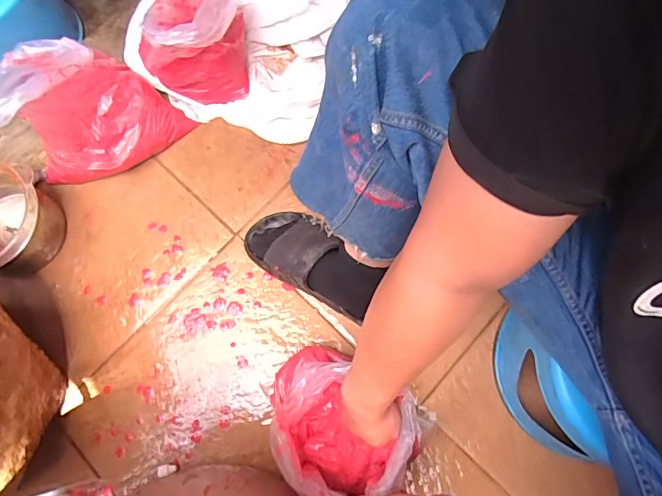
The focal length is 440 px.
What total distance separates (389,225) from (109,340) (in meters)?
0.484

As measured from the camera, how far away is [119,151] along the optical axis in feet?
2.232

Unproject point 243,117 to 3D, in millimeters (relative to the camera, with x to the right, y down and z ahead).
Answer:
(-152, -227, 747)

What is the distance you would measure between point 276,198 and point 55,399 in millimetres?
431

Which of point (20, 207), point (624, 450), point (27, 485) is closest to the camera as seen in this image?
point (624, 450)

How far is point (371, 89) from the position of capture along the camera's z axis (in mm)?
328

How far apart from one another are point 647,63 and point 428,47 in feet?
0.418

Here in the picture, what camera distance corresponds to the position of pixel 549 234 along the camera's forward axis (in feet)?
0.932

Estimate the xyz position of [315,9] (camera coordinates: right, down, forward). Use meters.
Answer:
(-0.027, -0.397, 0.713)

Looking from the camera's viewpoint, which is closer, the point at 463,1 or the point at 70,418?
the point at 463,1

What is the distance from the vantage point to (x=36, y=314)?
2.233ft

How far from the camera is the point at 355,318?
662mm

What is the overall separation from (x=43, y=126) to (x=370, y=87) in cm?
49.6

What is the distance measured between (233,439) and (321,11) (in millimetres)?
686

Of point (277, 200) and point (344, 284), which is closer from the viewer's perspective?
point (344, 284)

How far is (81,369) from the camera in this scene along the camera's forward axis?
0.666m

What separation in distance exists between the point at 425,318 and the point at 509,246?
9.3 cm

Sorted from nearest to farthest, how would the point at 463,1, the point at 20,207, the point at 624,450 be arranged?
the point at 463,1 → the point at 624,450 → the point at 20,207

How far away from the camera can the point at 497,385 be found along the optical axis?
670mm

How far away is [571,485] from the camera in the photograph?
2.018ft

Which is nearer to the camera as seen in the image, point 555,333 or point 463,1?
point 463,1

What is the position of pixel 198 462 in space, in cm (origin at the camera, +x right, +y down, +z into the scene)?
(-18.8, 30.2, 63.9)

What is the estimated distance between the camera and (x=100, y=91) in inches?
25.52
